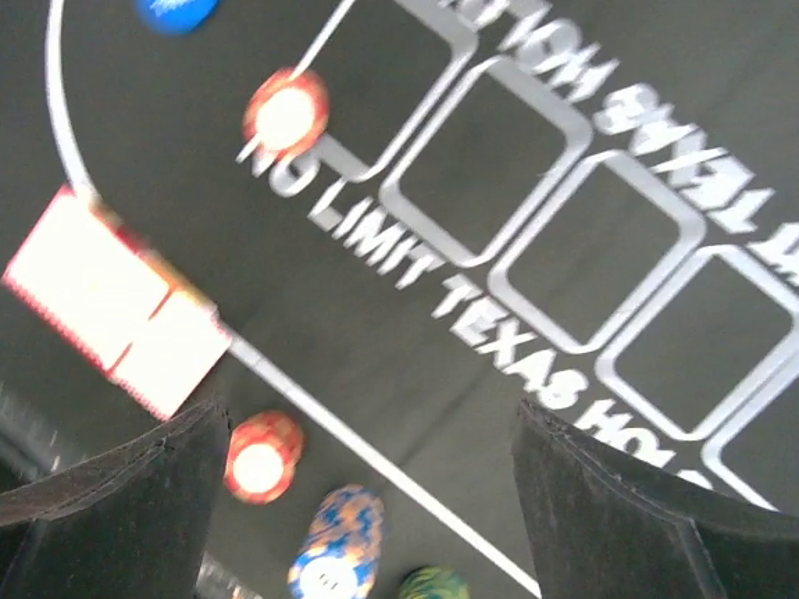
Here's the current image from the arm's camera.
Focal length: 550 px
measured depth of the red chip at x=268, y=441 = 30.9 cm
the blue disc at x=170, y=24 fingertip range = 27.9 cm
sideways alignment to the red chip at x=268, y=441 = 5.8 cm left
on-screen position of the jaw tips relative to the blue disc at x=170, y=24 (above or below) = below
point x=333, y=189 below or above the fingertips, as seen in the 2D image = above
